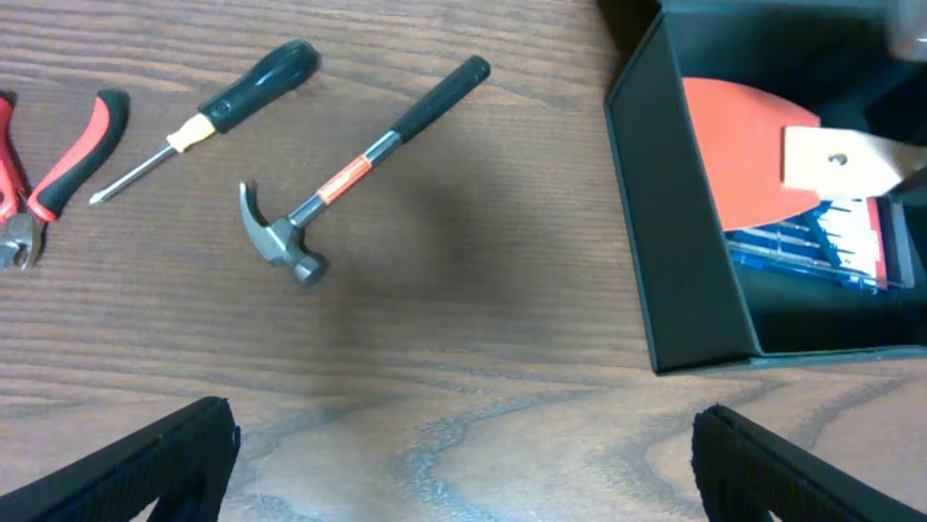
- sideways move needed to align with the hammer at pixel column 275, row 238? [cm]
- 10.0 centimetres left
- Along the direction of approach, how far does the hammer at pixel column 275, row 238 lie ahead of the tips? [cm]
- 15.6 centimetres
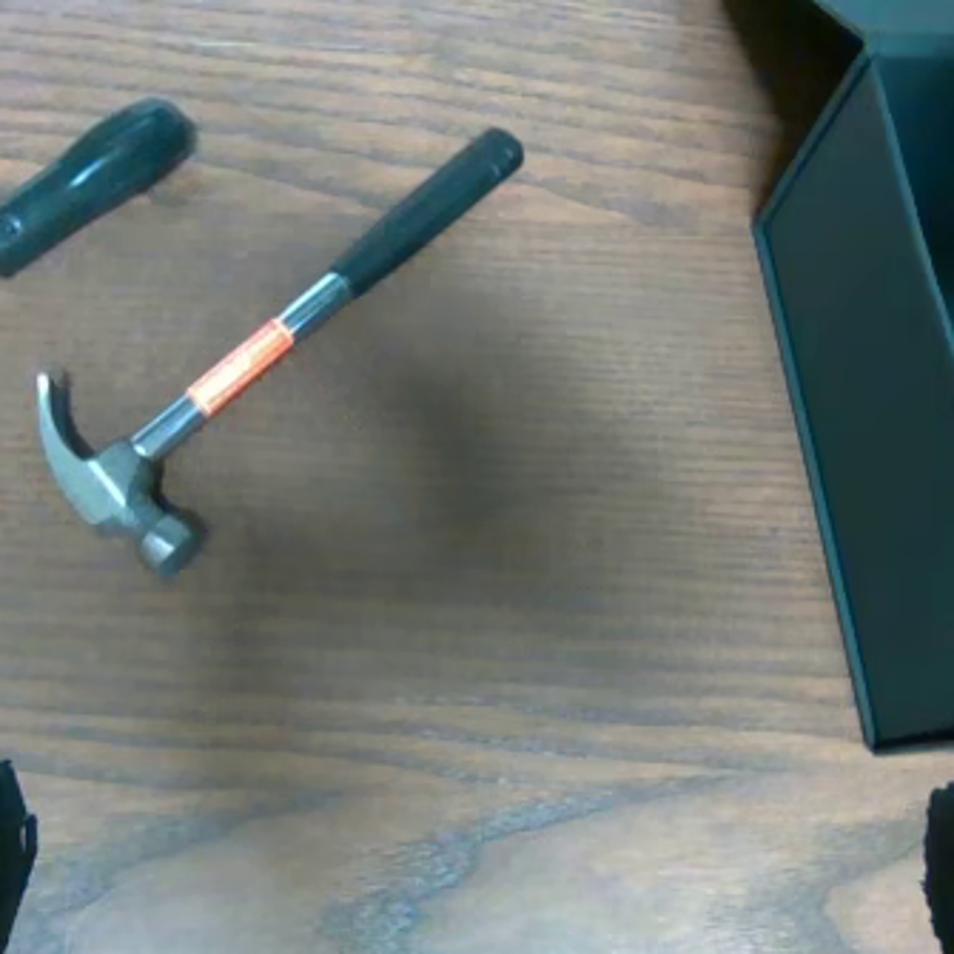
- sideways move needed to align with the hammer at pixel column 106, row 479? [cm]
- 10.1 centimetres left
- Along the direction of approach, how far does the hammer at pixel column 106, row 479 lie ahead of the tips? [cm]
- 15.6 centimetres
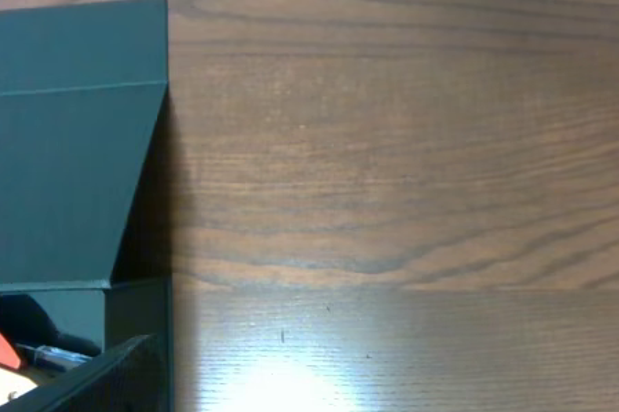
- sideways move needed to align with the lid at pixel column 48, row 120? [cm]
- 27.7 centimetres left
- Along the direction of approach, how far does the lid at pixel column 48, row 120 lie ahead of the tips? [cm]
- 29.8 centimetres
